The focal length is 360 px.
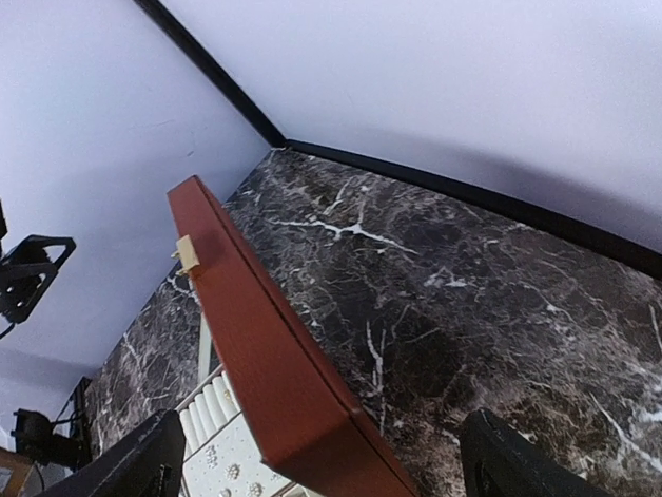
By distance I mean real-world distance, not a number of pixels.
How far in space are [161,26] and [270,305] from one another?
2.199ft

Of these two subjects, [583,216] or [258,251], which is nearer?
[583,216]

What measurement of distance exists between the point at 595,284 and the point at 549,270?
0.04 metres

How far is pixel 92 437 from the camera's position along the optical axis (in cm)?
53.2

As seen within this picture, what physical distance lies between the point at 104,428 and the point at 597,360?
739 millimetres

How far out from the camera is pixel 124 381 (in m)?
0.56

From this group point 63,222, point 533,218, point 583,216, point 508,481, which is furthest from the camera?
point 63,222

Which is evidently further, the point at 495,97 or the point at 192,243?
the point at 495,97

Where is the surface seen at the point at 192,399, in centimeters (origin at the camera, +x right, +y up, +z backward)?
(-15.3, -16.7, -35.7)

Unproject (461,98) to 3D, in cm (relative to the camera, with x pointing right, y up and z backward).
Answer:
(11.6, 13.2, -28.8)

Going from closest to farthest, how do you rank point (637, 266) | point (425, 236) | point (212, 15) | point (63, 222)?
1. point (637, 266)
2. point (425, 236)
3. point (212, 15)
4. point (63, 222)

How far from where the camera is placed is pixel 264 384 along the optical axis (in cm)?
10.9

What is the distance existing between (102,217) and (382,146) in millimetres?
545

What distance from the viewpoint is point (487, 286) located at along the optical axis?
0.31 meters

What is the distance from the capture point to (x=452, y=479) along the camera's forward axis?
0.764 ft

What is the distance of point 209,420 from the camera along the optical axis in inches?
12.58

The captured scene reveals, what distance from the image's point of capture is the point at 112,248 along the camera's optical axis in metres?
0.65

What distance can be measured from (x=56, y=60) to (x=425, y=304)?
71.6 centimetres

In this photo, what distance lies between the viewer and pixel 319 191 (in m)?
0.54

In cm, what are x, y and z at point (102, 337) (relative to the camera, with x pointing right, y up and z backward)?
(-51.3, -20.0, -68.6)

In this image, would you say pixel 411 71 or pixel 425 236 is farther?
pixel 425 236

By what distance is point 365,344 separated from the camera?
0.35m

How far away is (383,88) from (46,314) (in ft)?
2.52
